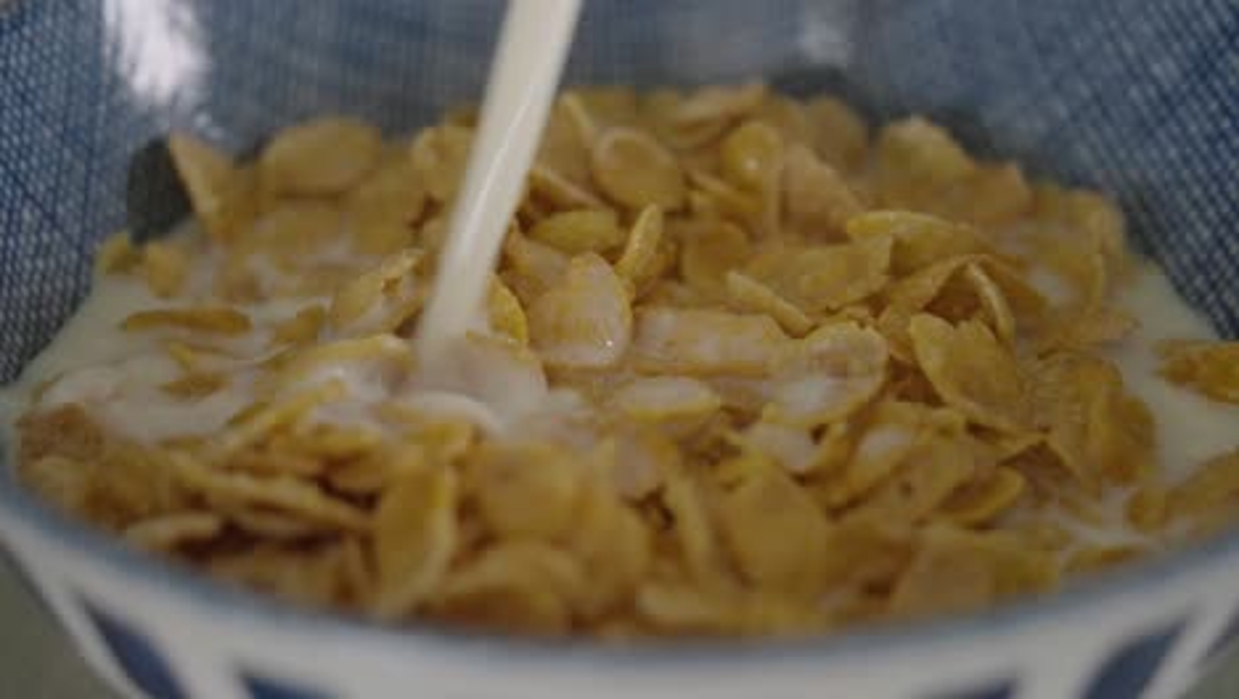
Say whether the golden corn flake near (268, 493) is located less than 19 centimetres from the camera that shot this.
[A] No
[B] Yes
A
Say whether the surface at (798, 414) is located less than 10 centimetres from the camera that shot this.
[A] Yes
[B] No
B
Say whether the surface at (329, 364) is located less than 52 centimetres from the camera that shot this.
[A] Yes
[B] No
A
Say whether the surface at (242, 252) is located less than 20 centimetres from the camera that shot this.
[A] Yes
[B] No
B
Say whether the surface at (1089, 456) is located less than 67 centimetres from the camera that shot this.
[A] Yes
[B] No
A
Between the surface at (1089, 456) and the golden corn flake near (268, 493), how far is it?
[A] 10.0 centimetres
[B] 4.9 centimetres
A
